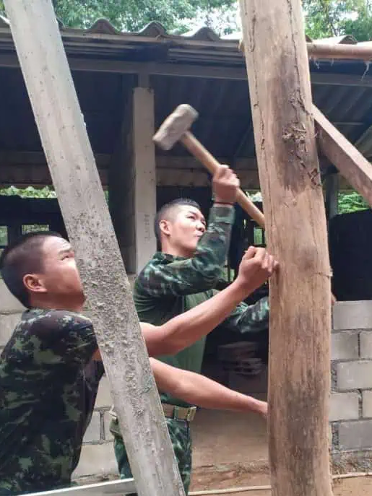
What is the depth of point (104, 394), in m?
3.730
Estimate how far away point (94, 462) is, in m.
3.748
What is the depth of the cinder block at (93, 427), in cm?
374.2
